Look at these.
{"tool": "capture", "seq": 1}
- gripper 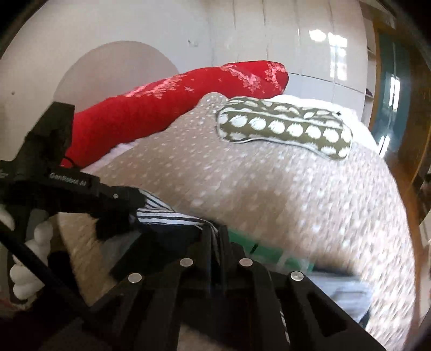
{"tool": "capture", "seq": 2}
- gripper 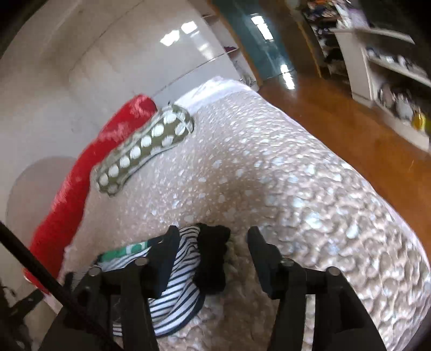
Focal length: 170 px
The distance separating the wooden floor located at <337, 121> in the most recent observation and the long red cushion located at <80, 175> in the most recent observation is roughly 1.65m.
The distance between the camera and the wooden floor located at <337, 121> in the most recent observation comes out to 0.91m.
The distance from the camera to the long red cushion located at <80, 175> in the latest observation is 0.62m.
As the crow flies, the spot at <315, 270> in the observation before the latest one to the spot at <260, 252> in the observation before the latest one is 0.08m.
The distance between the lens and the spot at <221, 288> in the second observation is 0.13m.
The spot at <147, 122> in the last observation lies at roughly 0.56m from the camera.
